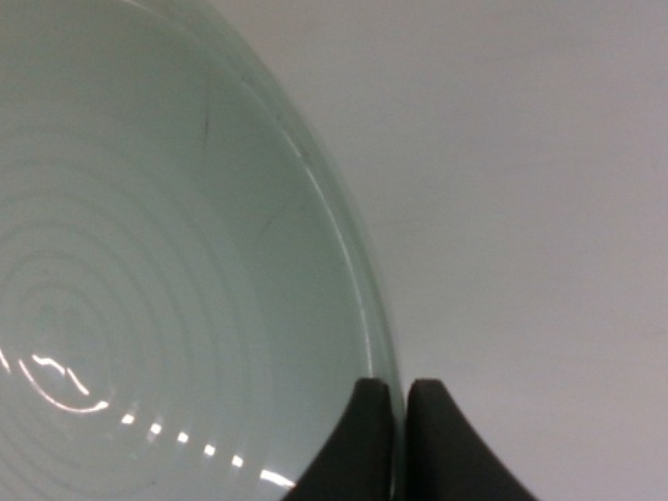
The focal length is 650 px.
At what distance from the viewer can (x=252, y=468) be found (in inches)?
6.32

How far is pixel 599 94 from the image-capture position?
0.599ft

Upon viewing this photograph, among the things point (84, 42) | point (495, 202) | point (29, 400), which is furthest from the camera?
point (495, 202)

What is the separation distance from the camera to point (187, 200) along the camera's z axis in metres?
0.15

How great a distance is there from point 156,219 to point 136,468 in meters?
0.07

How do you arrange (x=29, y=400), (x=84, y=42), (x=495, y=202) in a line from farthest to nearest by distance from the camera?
(x=495, y=202) > (x=29, y=400) > (x=84, y=42)

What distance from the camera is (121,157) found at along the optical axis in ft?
0.51

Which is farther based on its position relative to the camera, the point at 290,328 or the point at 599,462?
the point at 599,462

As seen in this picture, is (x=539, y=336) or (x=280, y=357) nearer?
(x=280, y=357)

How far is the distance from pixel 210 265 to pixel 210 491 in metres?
0.06

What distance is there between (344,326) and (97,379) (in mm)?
66

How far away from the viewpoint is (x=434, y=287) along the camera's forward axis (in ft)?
0.66

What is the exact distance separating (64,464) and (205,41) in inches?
5.28

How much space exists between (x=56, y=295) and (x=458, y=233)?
113mm

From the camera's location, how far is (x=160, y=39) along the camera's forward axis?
0.15 meters

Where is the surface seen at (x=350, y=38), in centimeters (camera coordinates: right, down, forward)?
(0.5, -6.5, 20.1)

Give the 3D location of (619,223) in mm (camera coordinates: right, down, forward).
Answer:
(82, -8, 184)

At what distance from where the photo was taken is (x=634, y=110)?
7.11 inches

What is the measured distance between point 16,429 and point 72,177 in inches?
2.75

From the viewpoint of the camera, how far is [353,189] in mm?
205

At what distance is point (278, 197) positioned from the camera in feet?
0.49

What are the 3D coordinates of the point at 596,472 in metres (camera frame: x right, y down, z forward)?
(0.078, 0.066, 0.192)

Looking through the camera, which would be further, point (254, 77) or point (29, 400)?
point (254, 77)
